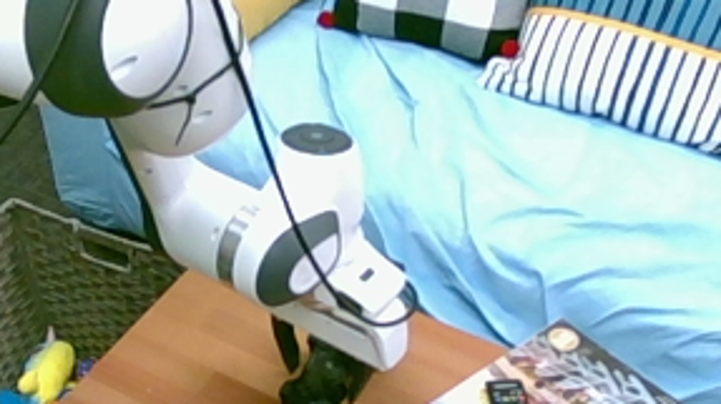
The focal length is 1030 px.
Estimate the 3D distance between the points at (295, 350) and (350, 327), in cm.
13.3
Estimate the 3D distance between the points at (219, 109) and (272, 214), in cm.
21.3
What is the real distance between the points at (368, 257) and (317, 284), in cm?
11.5
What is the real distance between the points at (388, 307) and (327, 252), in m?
0.131
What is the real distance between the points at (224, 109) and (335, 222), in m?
0.246
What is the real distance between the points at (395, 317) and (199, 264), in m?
0.219
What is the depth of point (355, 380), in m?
1.143
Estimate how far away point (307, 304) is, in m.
1.104
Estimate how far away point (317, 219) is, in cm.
93.0
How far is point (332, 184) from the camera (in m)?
0.947
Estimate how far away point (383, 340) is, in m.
1.046
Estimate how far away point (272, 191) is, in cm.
93.5
